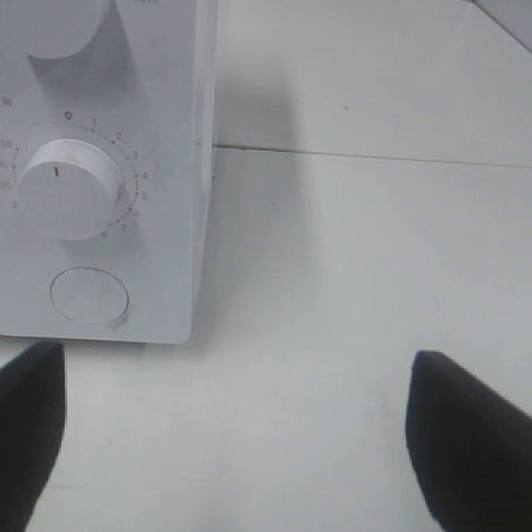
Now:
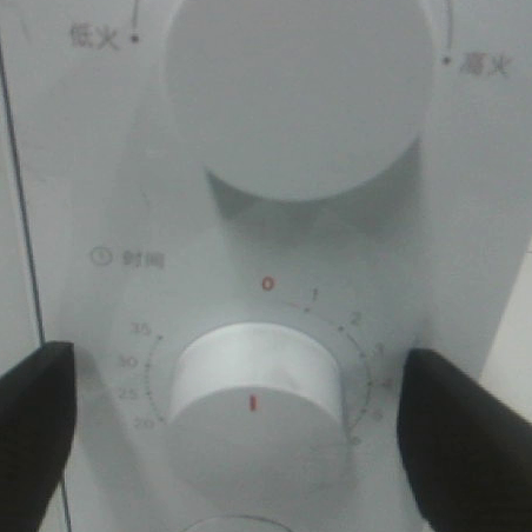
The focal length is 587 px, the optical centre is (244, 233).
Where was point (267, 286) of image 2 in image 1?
[68, 117]
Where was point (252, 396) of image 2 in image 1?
[55, 167]
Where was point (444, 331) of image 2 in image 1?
[166, 142]
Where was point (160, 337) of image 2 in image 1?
[17, 148]
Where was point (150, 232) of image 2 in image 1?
[1, 85]
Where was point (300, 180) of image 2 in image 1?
[53, 48]
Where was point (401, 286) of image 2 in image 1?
[137, 116]
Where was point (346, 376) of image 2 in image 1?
[121, 171]
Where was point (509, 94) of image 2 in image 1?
[160, 11]
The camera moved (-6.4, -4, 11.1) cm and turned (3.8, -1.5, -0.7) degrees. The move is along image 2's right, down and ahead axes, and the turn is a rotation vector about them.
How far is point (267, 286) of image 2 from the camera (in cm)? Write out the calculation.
Same point in image 1: (68, 117)
Lens distortion: small
Without the rotation = (68, 117) rotated by (-3.8, 1.5, 0.7) degrees = (88, 156)
Parallax in x = 88 - 267 = -179 px
Pixels from centre = 88 - 244 = -156 px
Depth = (focal length * move right - pixels from centre * move ahead) / parallax = (587 * (-6.4) - (-156) * 11.1) / (-179) = (-3756.8 - (-1731.6)) / (-179) = -2025.2 / (-179) = 11.3 cm
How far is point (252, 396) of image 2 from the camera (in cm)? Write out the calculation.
Same point in image 1: (55, 167)
Lens distortion: small
Without the rotation = (55, 167) rotated by (-3.8, 1.5, 0.7) degrees = (73, 204)
Parallax in y = 204 - 396 = -192 px
Pixels from centre = 204 - 233 = -29 px
Depth = (focal length * move down - pixels from centre * move ahead) / parallax = (587 * (-4) - (-29) * 11.1) / (-192) = (-2348 - (-321.9)) / (-192) = -2026.1 / (-192) = 10.6 cm
